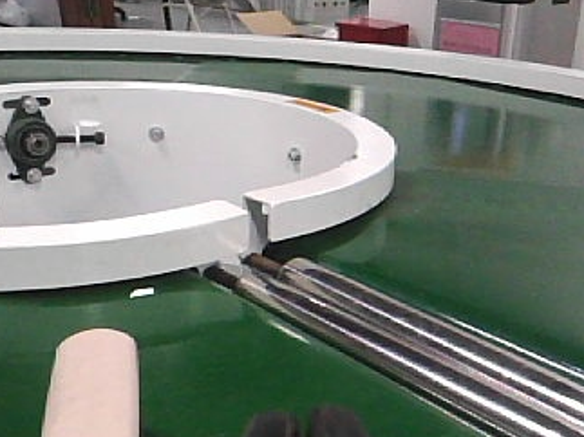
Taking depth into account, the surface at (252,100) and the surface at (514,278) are 516 mm apart.
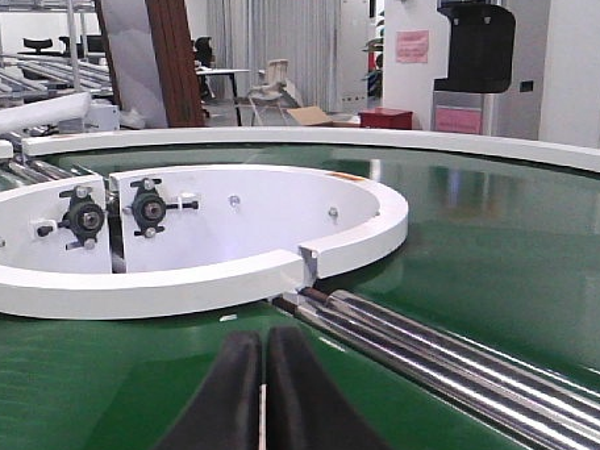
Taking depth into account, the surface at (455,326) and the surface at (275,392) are 543 mm apart.
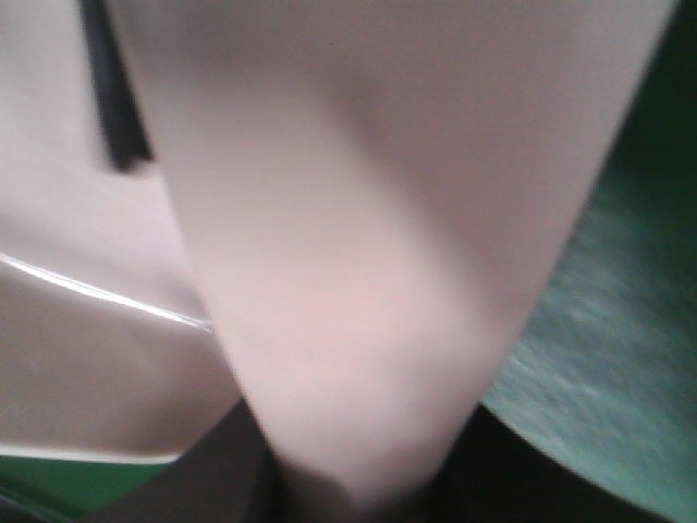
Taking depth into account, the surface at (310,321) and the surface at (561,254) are 77 mm apart.
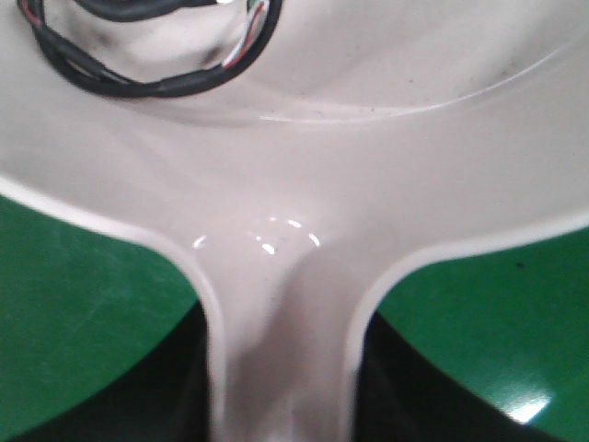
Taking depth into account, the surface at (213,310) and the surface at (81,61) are 81 mm apart.
